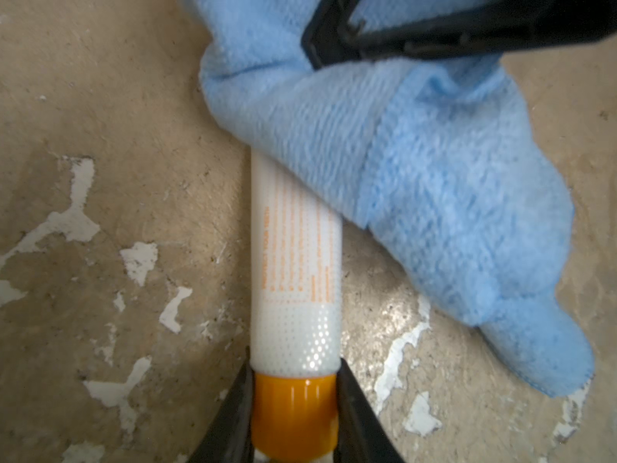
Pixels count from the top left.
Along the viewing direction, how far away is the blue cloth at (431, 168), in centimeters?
7.2 centimeters from the camera.
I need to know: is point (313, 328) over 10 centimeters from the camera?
No
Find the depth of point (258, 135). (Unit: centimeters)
It's about 8.5 centimeters away.
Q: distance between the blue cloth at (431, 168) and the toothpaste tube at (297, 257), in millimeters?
About 45 millimeters apart.
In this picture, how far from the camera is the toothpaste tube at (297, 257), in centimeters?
Estimated at 8.1 centimeters.
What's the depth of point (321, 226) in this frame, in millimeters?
Point (321, 226) sits about 84 millimeters away.
